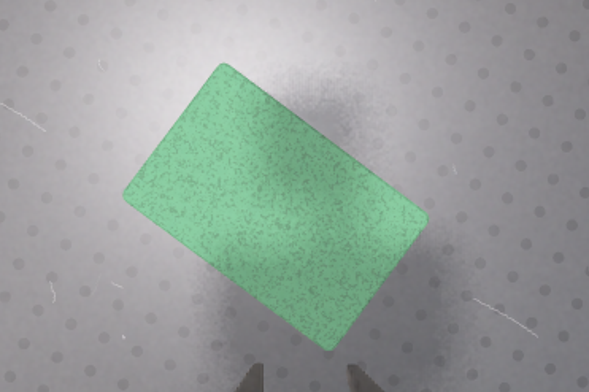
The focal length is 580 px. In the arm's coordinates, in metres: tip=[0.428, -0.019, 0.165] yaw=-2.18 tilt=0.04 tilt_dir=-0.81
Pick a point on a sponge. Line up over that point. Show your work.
Sponge: pixel (275, 207)
Going straight down, the gripper lands at: (284, 255)
Offset right in the image ≈ -0.004 m
Offset up in the image ≈ 0.019 m
Image right, in the arm's axes = (cos(yaw), sin(yaw)) = (cos(-2.18), sin(-2.18)) = (-0.572, -0.820)
Image up, in the arm's axes = (-sin(yaw), cos(yaw)) = (0.820, -0.572)
Move = offset right · image right + offset up · image up = -0.004 · (-0.572, -0.820) + 0.019 · (0.820, -0.572) = (0.018, -0.008) m
Goal = tip + move = (0.428, -0.019) + (0.018, -0.008) = (0.446, -0.027) m
Length of the move = √(0.018² + (-0.008)²) = 0.01970 m
Lined up to begin with (within 0.02 m)? 0.01970 < 0.02, so yes
